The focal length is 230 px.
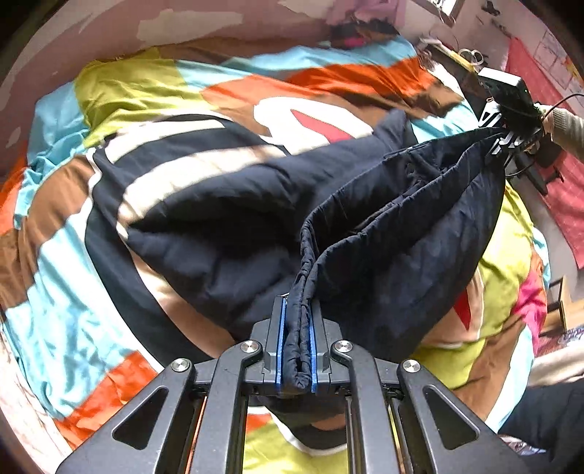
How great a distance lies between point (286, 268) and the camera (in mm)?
231

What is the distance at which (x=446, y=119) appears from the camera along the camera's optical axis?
1.930 feet

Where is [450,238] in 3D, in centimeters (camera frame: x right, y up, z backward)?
(13.7, 0.5, -16.3)

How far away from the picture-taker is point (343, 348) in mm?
74

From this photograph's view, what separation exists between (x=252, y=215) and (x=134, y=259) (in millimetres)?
170

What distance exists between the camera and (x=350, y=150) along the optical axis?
0.272 metres

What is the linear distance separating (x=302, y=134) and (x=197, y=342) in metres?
0.371

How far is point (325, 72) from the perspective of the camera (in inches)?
19.23

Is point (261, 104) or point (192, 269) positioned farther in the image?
point (261, 104)

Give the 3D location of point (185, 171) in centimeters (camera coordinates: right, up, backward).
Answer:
(-13.4, 9.0, -23.9)

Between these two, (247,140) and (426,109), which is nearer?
(247,140)

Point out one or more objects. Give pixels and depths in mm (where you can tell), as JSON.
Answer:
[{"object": "multicoloured patchwork quilt", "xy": [73, 277]}, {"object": "navy padded jacket", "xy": [226, 218], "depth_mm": 213}]

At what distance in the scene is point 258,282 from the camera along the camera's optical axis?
0.703 feet

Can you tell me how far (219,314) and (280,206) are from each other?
0.125m

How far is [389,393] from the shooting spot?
6.2cm

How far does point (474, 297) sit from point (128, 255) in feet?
1.901

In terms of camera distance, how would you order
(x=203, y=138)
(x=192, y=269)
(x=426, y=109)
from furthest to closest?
1. (x=426, y=109)
2. (x=203, y=138)
3. (x=192, y=269)

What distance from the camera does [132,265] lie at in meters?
0.228
